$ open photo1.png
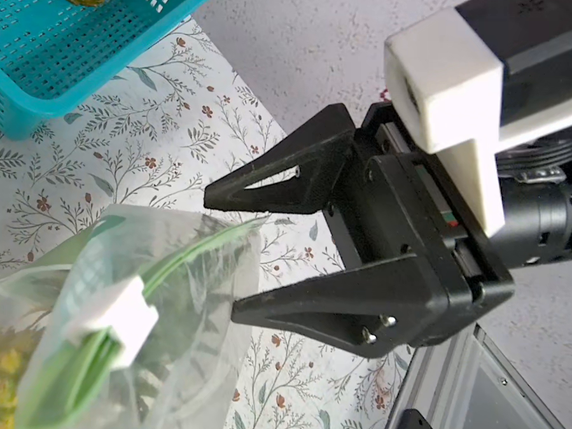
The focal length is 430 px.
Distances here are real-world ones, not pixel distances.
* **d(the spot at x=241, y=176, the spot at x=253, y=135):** 371 millimetres.
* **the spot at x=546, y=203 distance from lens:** 228 millimetres.
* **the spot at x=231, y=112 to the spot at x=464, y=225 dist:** 411 millimetres.
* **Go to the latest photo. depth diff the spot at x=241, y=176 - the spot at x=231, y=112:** -351 millimetres.
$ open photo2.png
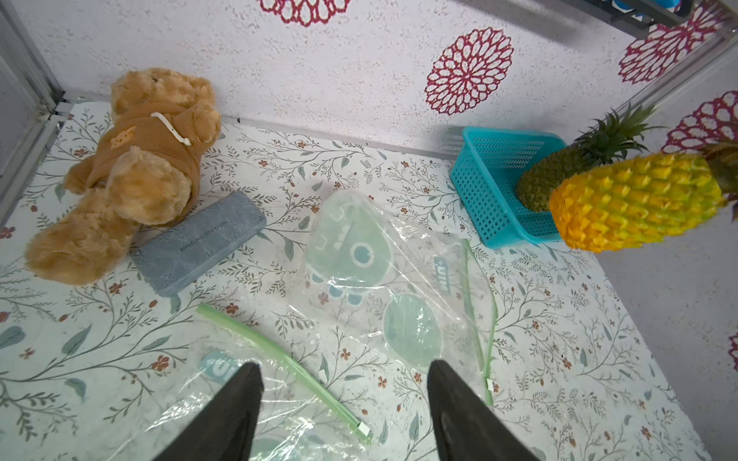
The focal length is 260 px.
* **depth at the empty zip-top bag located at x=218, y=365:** 316 millimetres.
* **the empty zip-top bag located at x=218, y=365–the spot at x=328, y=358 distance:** 138 millimetres.
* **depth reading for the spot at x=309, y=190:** 481 millimetres.
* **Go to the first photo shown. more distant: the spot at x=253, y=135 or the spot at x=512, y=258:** The spot at x=253, y=135.
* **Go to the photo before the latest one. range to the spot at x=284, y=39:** 655 millimetres.
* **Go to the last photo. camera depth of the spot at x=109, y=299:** 317 millimetres.
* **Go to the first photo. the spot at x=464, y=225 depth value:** 211 millimetres.
